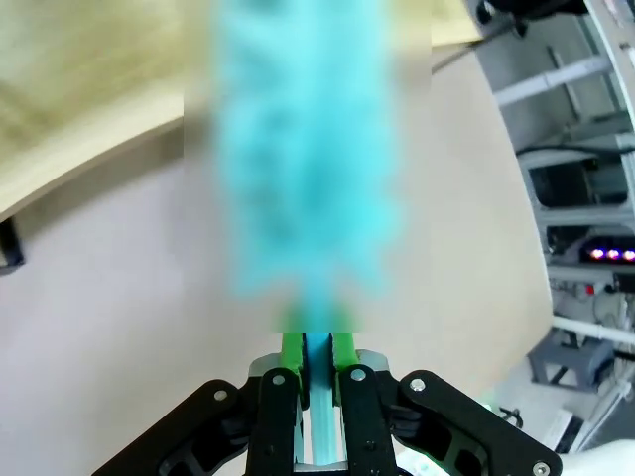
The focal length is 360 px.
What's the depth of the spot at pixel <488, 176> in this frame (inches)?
Around 16.4 in.

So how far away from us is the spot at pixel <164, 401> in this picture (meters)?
Around 0.301 m.

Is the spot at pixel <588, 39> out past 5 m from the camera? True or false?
False.

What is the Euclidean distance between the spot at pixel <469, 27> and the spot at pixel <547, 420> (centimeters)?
Around 240.4 cm.

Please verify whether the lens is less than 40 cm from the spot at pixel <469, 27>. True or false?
True.

